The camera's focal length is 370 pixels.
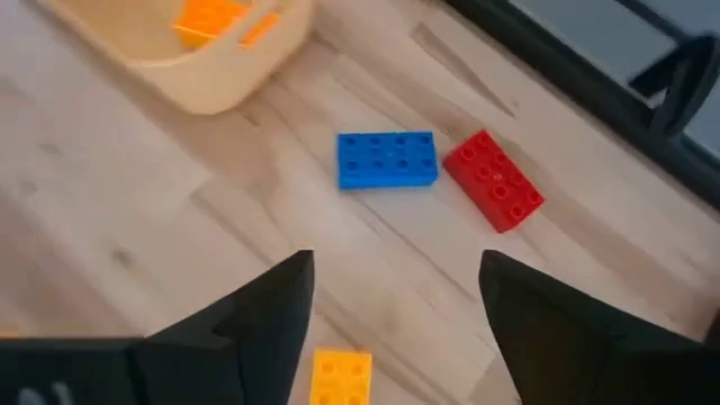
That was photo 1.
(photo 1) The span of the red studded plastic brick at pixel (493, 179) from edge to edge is 1.4 inches.
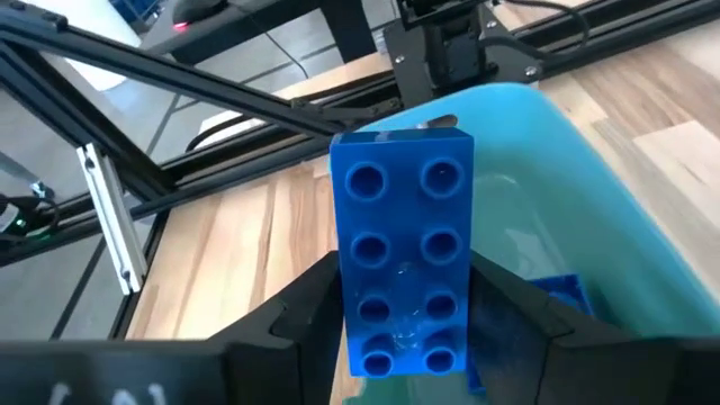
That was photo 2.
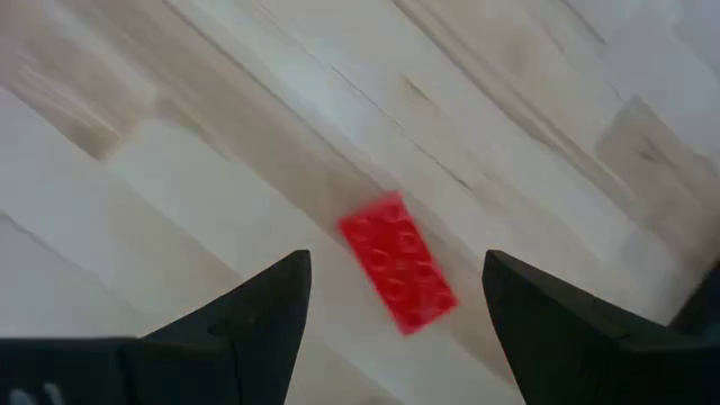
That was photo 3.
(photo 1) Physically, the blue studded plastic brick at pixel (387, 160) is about 2.5 inches in length.
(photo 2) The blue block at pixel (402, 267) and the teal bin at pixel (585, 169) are 5.7 inches apart.
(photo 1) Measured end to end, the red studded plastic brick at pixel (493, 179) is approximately 2.5 inches.
